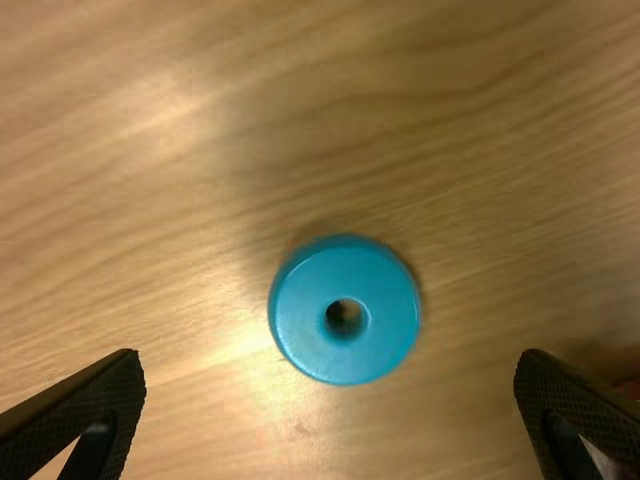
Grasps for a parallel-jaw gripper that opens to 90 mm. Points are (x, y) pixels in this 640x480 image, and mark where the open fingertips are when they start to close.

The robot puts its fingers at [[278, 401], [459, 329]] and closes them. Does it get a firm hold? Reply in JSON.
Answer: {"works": false, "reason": "slips"}

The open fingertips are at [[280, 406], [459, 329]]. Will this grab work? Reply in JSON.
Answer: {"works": false, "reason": "slips"}

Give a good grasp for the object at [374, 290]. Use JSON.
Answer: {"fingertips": [[245, 311], [438, 295]]}

